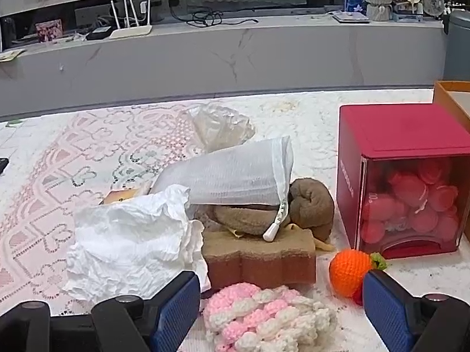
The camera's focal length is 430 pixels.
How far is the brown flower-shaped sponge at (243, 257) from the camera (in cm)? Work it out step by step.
True span ≈ 9.1 cm
Edges: (204, 258), (316, 256)
Apparent span = sqrt((316 - 204)^2 + (258 - 256)^2) = 112 px
Distance from the camera = focal length * true span / apparent span = 430 * 9.1 / 112 = 34.9 cm
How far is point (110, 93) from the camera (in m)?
1.840
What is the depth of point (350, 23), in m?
1.793
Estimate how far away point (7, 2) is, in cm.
174.0
